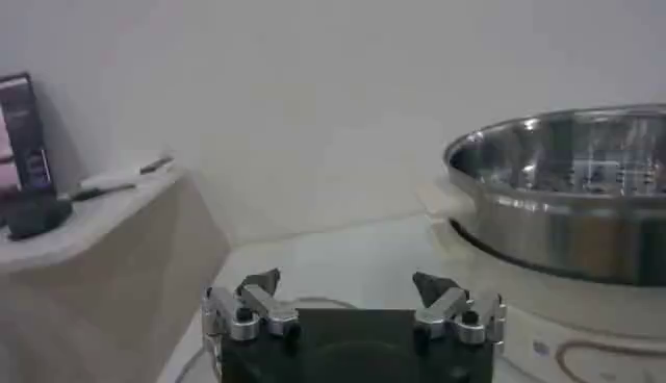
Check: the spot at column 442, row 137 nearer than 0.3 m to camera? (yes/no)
No.
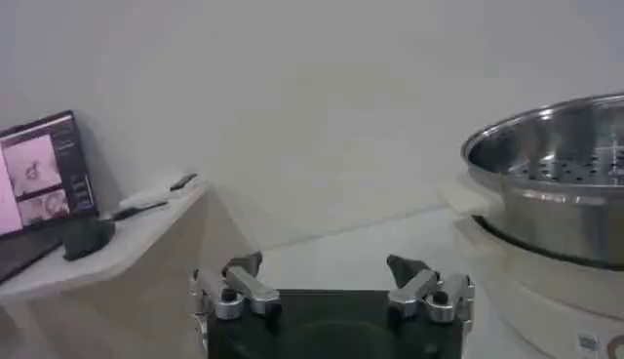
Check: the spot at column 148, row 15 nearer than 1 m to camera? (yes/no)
Yes.
